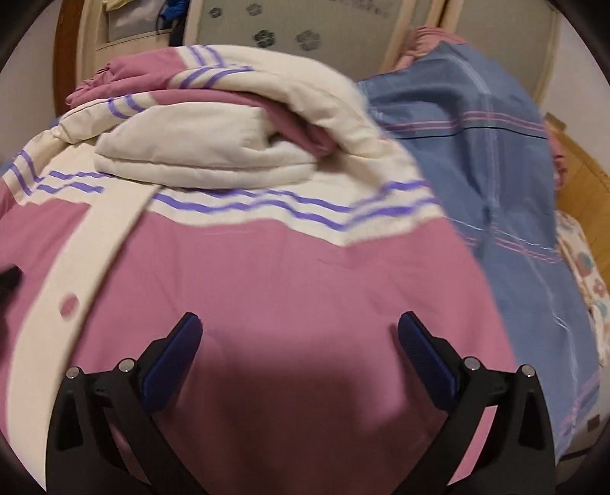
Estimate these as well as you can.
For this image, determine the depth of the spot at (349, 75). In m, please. 0.754 metres.
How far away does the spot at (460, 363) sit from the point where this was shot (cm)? 6.6 centimetres.
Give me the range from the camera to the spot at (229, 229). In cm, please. 17.4 centimetres.
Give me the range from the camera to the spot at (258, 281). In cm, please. 14.7 centimetres.
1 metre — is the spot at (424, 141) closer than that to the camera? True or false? True.
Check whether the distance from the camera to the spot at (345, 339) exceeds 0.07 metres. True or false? True.
